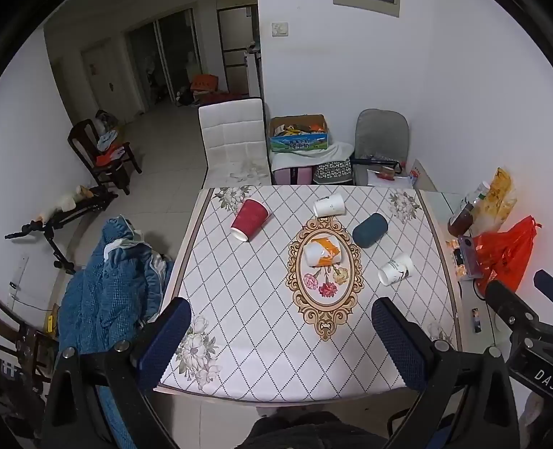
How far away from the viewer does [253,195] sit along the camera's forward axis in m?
0.81

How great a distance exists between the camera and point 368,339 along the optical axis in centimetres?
47.3

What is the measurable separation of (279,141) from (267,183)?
257mm

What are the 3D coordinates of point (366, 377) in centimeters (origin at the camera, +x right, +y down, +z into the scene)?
(21.8, 36.8, 41.0)

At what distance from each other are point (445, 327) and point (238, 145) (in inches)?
55.58

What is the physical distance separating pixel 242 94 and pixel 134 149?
2.01 meters

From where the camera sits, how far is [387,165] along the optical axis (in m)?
1.31

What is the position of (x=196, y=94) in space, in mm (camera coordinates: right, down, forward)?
(-1435, -2337, 3303)

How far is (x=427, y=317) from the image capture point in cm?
48.5

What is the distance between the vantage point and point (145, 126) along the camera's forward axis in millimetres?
3186

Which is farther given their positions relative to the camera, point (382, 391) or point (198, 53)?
point (198, 53)

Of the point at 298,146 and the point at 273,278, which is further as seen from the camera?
the point at 298,146

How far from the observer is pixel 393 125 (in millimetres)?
1230

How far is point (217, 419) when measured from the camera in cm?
82.9

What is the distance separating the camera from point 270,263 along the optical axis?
62.7cm

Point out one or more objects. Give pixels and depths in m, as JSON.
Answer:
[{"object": "dark blue cup", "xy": [370, 229], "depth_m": 0.611}, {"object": "patterned table", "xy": [260, 331], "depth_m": 0.508}, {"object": "orange-and-white cup", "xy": [321, 253], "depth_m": 0.569}, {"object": "blue blanket", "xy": [108, 284], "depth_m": 0.805}, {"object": "white printed cup", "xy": [395, 269], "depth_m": 0.529}, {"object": "box", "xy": [300, 132], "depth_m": 1.275}]

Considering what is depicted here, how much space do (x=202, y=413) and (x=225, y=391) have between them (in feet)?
2.75

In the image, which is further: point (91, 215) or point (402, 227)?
point (91, 215)
